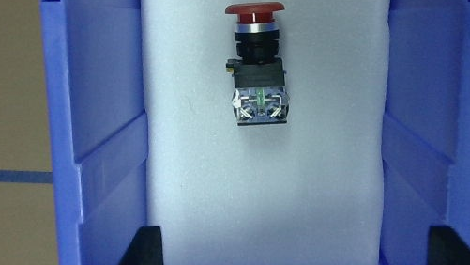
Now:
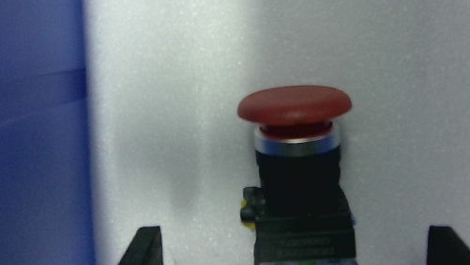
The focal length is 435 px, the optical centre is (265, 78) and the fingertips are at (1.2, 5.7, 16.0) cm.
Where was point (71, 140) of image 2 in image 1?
[133, 29]
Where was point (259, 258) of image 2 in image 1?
[235, 86]
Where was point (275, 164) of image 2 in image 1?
[244, 37]
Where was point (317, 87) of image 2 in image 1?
[268, 2]
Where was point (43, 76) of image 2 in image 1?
out of view
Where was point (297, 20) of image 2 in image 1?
out of view
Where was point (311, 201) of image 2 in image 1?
[262, 57]
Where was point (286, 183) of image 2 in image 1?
[249, 47]
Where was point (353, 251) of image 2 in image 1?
[283, 83]
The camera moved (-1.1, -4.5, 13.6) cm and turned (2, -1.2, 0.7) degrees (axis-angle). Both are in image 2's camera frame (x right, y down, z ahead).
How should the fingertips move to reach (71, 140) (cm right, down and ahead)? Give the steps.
In image 1: (133, 29)
Lens distortion: small
Without the rotation = (133, 29) rotated by (-2, 1.2, -0.7) degrees = (143, 46)
Shift in y = 46 - 140 = -94 px
Pixels from centre = 46 - 78 = -32 px
Depth = (focal length * move down - pixels from centre * move ahead) / shift = (435 * (-4.5) - (-32) * 13.6) / (-94) = (-1957.5 - (-435.2)) / (-94) = -1522.3 / (-94) = 16.2 cm
Right of the camera = (x - centre x) * depth / focal length = (71 - 265) * 16.2 / 435 = -7.2 cm
Down from the camera = (y - centre y) * depth / focal length = (140 - 78) * 16.2 / 435 = 2.3 cm
Offset = (right, down, depth) - fingertips = (-7.2, 2.3, 16.2) - (1.2, 5.7, 16.0) = (-8.4, -3.4, 0.2) cm
Between the fingers? no
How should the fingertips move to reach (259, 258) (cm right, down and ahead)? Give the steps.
In image 1: (235, 86)
Lens distortion: small
Without the rotation = (235, 86) rotated by (-2, 1.2, -0.7) degrees = (244, 101)
Shift in y = 101 - 258 = -157 px
Pixels from centre = 101 - 78 = 23 px
Depth = (focal length * move down - pixels from centre * move ahead) / shift = (435 * (-4.5) - 23 * 13.6) / (-157) = (-1957.5 - 312.8) / (-157) = -2270.3 / (-157) = 14.5 cm
Right of the camera = (x - centre x) * depth / focal length = (259 - 265) * 14.5 / 435 = -0.2 cm
Down from the camera = (y - centre y) * depth / focal length = (258 - 78) * 14.5 / 435 = 6.0 cm
Offset = (right, down, depth) - fingertips = (-0.2, 6.0, 14.5) - (1.2, 5.7, 16.0) = (-1.4, 0.3, -1.5) cm
Between the fingers? yes
